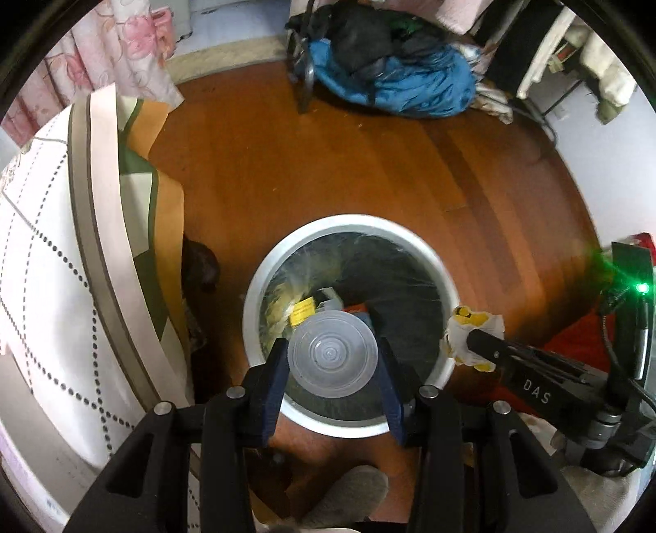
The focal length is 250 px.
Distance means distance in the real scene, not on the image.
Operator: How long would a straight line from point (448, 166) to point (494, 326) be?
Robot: 27.2 in
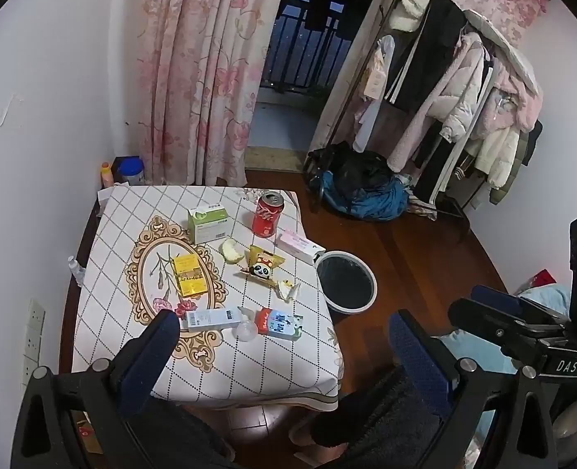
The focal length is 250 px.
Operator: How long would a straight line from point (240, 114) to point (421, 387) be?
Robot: 49.5 in
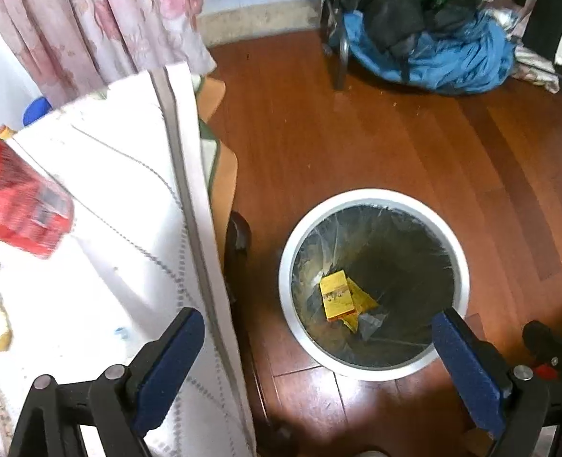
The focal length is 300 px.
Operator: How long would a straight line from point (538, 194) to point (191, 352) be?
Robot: 38.7 in
